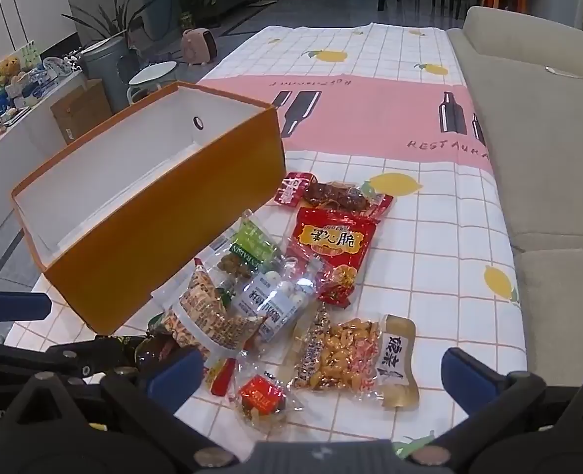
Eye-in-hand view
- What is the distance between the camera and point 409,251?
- 37.7 cm
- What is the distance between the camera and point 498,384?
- 8.5 cm
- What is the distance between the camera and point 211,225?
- 40.3 cm
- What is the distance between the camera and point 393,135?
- 53.7 cm
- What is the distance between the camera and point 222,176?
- 38.3 cm
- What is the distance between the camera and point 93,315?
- 32.4 cm
